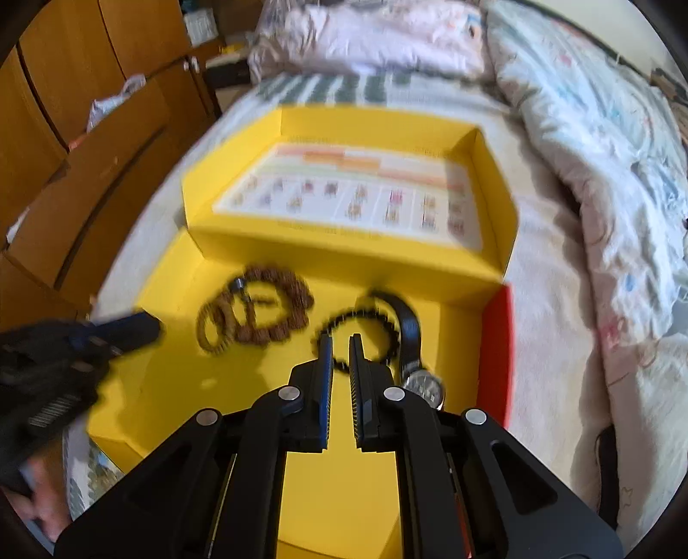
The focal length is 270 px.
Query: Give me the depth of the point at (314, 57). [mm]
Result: 510mm.
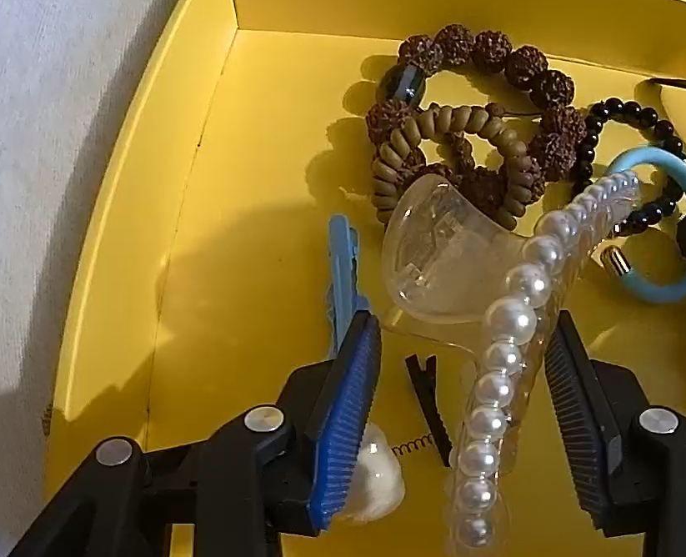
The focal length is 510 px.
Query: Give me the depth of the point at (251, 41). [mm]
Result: 228mm.
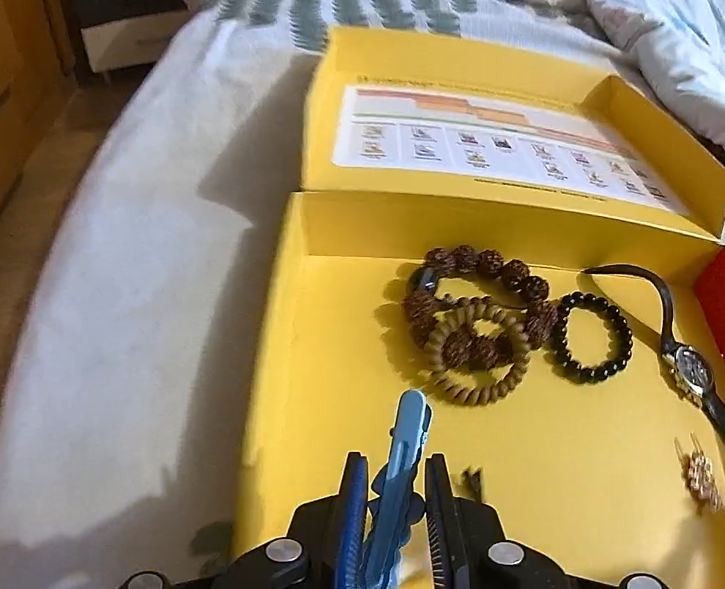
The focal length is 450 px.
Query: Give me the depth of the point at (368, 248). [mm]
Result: 303mm.
